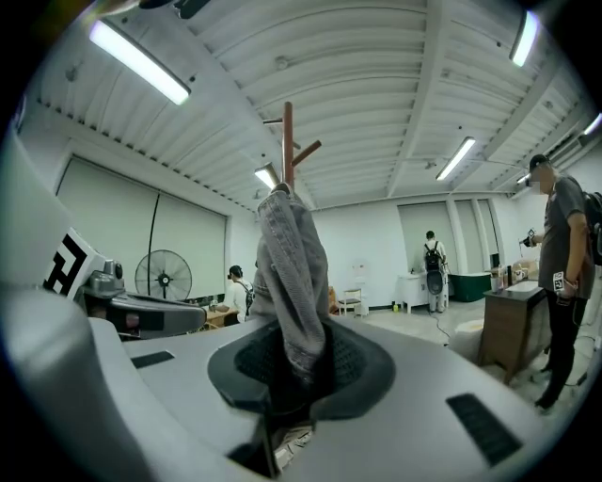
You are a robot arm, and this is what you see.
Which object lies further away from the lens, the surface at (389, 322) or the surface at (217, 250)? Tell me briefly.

The surface at (217, 250) is the more distant one.

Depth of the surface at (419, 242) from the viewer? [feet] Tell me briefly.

Around 12.9 ft.

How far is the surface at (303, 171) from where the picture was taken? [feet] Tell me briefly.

Roughly 10.8 ft from the viewpoint.

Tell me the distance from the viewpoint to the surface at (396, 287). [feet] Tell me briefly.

Somewhere near 13.0 ft.

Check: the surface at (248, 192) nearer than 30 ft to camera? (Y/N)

Y.

